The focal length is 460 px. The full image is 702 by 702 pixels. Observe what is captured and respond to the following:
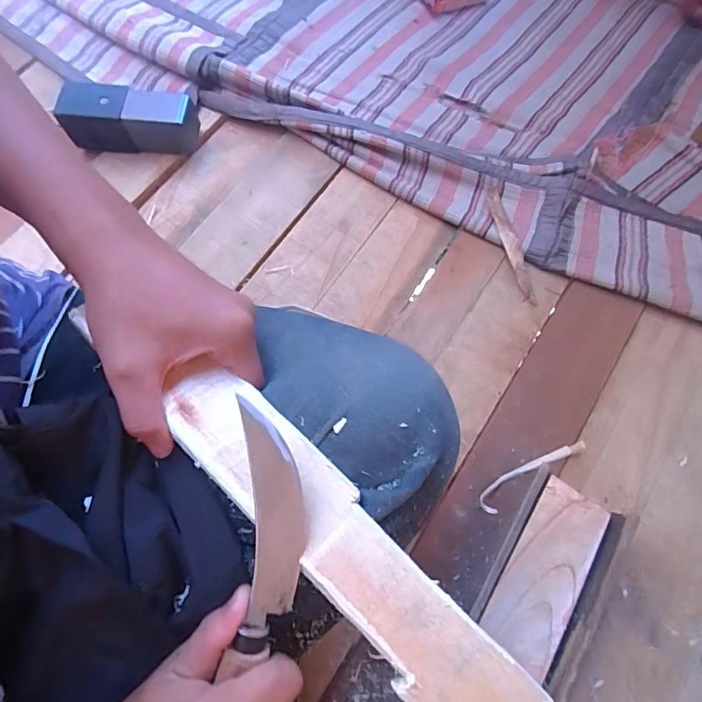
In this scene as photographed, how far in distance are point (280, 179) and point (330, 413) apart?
0.443 meters

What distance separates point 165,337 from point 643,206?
60.3 cm

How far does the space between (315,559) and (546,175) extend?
55.1 centimetres

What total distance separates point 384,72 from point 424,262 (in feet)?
1.032

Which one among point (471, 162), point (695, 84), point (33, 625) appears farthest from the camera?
point (695, 84)

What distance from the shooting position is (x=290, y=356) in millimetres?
291

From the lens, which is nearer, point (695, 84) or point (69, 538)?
point (69, 538)

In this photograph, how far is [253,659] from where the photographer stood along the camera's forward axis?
225 mm

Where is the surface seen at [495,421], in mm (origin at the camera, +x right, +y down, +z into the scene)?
(156, 76, 501)

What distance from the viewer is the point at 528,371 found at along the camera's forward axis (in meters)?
0.525

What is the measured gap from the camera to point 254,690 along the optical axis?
21.5 centimetres

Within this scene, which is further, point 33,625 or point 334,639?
point 334,639

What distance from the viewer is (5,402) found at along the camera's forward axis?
0.294 meters

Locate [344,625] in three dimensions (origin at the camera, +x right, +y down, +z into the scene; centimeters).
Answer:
(-0.6, 25.6, 43.2)

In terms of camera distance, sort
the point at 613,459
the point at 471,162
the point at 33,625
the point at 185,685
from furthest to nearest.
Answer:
1. the point at 471,162
2. the point at 613,459
3. the point at 33,625
4. the point at 185,685

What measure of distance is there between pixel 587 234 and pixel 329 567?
0.515m

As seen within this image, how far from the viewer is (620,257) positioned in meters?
0.558

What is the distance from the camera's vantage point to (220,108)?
63.3cm

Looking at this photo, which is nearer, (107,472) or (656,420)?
(107,472)

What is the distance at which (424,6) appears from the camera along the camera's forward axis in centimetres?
70.9

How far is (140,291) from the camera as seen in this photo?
24.6cm

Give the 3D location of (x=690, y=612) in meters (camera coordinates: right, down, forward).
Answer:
(0.314, 0.242, 0.428)

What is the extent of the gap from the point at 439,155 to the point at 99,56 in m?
0.516
